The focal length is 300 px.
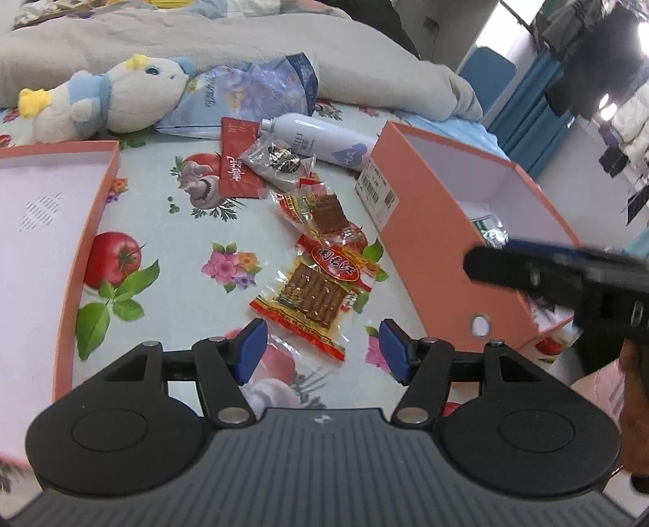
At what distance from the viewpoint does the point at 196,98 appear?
35.7 cm

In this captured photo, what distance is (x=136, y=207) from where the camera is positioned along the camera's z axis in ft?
0.92

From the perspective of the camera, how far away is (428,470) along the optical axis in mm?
43

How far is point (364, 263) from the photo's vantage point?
0.34 m

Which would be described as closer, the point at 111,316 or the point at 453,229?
the point at 111,316

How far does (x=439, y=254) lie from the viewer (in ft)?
0.95

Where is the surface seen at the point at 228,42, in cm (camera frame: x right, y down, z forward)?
(-19.3, -42.6, 48.1)

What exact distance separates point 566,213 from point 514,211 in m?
2.06

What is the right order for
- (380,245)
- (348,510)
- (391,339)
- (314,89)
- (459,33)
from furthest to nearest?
1. (459,33)
2. (314,89)
3. (380,245)
4. (391,339)
5. (348,510)

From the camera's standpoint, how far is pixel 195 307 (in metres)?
0.24

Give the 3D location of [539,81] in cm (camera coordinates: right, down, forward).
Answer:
(174.0, -139.5, 168.7)

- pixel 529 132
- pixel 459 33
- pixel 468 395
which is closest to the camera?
pixel 468 395

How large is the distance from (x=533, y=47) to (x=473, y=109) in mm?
1633

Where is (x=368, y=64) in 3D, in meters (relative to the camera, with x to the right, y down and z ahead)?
(0.112, -0.478, 0.653)

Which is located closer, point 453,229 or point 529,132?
point 453,229

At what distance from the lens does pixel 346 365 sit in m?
0.26

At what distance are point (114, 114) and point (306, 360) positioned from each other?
36.6 cm

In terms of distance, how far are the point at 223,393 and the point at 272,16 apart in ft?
3.18

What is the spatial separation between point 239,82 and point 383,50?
574mm

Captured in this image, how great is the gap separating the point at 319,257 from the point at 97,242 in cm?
23.1

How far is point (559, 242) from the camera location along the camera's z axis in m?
0.42

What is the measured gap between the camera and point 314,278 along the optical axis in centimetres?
30.2

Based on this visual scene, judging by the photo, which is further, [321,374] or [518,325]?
[321,374]
